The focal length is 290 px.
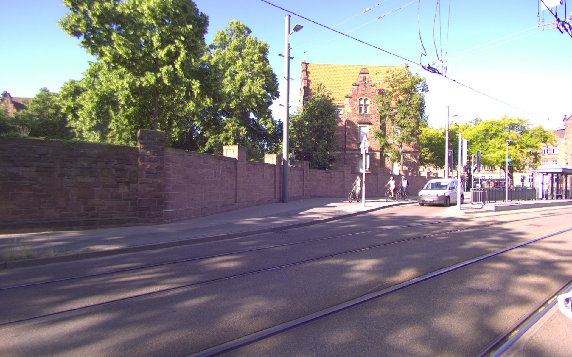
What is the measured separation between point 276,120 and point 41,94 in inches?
2225

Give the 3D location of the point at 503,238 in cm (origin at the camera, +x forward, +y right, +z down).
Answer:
(802, 588, 153)

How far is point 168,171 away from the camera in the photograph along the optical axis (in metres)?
9.29

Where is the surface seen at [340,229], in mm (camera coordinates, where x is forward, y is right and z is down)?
(9175, 1633, 1465)

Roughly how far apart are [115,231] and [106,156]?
218cm

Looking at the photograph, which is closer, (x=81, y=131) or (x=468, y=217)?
(x=468, y=217)

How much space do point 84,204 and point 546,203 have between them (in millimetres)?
27795

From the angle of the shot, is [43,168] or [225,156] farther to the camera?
[225,156]

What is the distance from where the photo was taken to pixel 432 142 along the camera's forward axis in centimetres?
5993

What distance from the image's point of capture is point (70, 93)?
1672cm

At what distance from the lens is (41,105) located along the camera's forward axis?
60.7 m

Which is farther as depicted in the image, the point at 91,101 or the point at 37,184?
the point at 91,101

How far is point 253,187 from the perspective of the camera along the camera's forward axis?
14.5 meters

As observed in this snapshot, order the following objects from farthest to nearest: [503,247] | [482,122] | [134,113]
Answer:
[482,122] > [134,113] > [503,247]

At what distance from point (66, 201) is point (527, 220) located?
16155 mm

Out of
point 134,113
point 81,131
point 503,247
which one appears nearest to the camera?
point 503,247

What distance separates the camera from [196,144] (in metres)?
42.2

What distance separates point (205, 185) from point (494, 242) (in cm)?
920

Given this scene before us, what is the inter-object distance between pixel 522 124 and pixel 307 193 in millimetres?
47659

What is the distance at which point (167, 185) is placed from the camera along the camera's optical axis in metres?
9.30

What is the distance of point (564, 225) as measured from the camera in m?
10.7

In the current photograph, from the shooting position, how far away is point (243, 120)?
109 ft

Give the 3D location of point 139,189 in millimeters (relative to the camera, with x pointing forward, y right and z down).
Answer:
(8746, -4444, 270)
